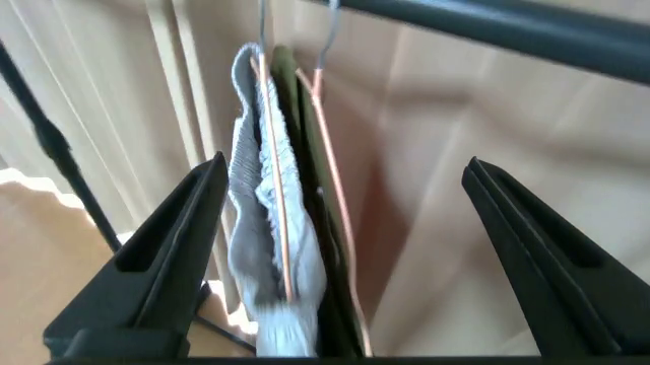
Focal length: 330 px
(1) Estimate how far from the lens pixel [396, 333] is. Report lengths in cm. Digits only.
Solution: 80.8
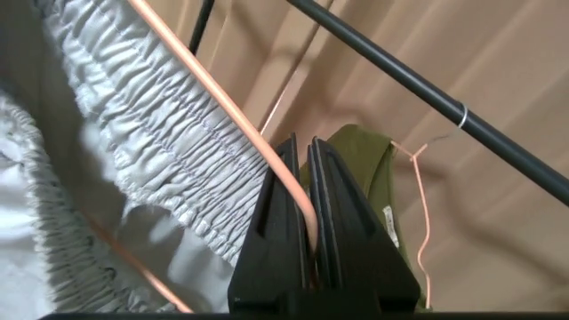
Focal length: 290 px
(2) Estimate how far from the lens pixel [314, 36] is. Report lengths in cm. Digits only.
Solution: 59.0
